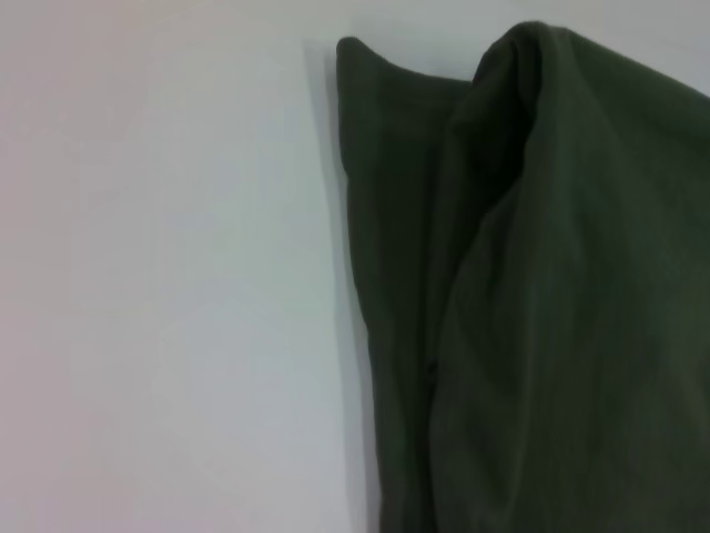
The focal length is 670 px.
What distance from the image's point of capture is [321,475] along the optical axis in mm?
205

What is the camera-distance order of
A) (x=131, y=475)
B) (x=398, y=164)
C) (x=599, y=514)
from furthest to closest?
1. (x=398, y=164)
2. (x=599, y=514)
3. (x=131, y=475)

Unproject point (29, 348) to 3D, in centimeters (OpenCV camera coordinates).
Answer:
(-9.1, 2.2, 19.5)

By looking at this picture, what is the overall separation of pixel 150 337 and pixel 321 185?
0.087 metres

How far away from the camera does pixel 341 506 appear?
203mm

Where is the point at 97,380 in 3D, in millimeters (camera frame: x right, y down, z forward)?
(-72, 32, 196)

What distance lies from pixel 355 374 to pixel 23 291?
105 millimetres

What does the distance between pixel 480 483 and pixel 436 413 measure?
26mm

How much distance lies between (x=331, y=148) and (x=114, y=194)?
3.35 inches

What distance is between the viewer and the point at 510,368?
0.239m

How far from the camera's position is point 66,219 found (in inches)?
8.51

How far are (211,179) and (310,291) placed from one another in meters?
0.054

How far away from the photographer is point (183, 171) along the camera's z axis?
238mm

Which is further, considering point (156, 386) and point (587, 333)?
point (587, 333)

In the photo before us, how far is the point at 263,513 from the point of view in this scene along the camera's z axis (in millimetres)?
195

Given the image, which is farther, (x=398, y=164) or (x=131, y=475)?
(x=398, y=164)

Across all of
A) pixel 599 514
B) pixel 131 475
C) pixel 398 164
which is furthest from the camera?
pixel 398 164

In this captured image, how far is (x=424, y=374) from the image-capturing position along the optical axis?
0.766ft

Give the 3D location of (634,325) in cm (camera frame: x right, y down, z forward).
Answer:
(10.9, 2.1, 25.9)

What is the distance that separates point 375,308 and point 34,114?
0.133 m

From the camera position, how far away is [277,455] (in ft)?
0.666

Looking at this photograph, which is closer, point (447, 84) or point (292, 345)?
point (292, 345)

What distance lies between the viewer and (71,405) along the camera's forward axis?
0.628ft
